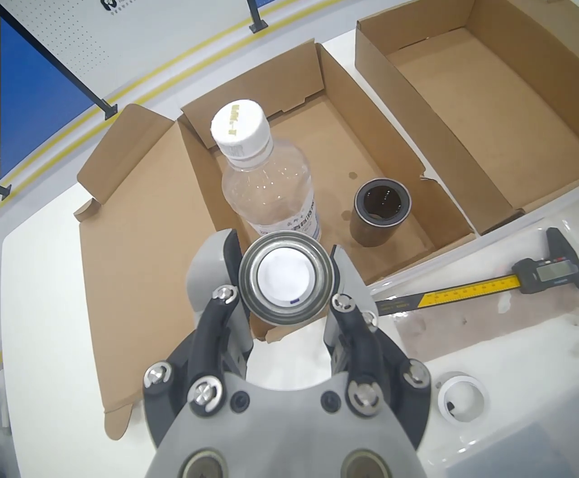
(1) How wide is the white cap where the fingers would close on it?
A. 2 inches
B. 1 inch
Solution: B
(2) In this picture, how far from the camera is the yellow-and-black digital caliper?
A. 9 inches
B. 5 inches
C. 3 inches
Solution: A
